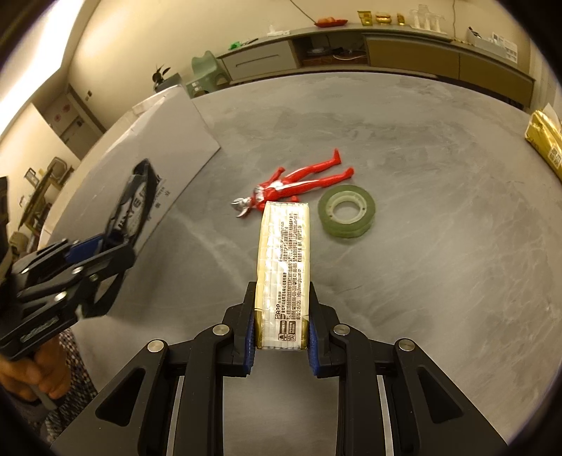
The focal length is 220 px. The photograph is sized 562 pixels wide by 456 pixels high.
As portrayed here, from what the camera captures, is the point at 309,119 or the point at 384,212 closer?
the point at 384,212

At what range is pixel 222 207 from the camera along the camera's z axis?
0.234 meters

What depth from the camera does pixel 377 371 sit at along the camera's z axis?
0.063 meters

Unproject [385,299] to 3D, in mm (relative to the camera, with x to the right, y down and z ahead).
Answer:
(75, 47, 133)

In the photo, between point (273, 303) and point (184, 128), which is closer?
point (273, 303)

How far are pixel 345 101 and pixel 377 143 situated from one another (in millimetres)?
121

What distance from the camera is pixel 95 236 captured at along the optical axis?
0.135m

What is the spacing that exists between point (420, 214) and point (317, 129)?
17.0 centimetres

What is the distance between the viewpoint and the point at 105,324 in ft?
0.680

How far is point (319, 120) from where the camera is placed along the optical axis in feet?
0.870

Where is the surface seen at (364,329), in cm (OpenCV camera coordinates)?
(5.9, 6.6, 12.8)

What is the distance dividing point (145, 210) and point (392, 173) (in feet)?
0.730

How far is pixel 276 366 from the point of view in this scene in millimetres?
133

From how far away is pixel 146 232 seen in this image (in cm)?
24.5

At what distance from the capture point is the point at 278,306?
0.089 meters

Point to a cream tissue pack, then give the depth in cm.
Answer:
(285, 253), 10.1 cm

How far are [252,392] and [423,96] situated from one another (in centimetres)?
43.0

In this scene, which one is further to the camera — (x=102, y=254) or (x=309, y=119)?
(x=309, y=119)
